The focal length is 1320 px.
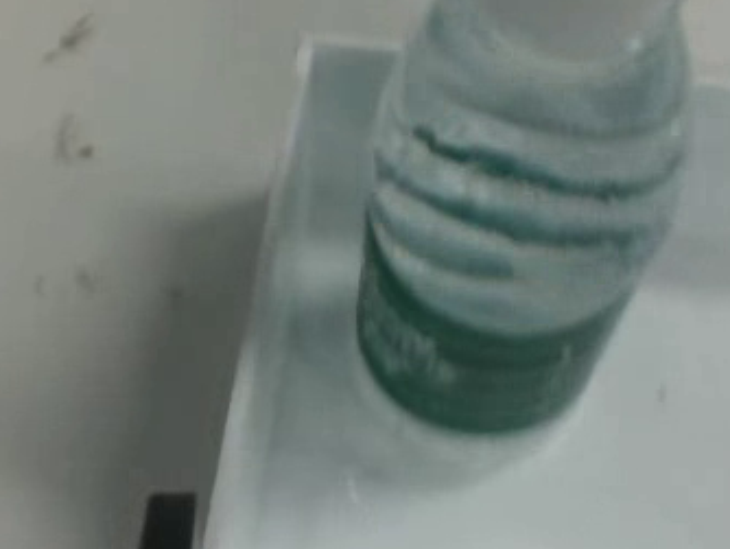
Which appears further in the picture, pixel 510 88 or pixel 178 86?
pixel 178 86

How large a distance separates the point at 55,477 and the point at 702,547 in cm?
17.1

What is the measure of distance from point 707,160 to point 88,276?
0.575 ft

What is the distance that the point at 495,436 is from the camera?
0.335 meters

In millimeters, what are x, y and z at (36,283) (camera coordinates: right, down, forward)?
(-95, 3, 378)

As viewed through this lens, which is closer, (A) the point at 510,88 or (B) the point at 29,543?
(A) the point at 510,88

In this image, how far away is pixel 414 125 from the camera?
0.264 m

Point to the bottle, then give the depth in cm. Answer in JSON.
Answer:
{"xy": [532, 165], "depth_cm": 25.7}

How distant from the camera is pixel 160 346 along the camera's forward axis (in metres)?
0.370

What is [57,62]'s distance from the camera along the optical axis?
41.1cm

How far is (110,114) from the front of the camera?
0.403m

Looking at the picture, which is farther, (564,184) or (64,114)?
(64,114)

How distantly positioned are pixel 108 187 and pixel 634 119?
7.38 inches

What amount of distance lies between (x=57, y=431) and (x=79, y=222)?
2.58 inches

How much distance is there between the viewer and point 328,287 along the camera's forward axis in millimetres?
379

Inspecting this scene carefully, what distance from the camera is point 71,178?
0.393 meters

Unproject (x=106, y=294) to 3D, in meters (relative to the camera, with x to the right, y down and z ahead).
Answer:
(-0.075, 0.006, 0.377)

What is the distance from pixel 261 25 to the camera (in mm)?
418
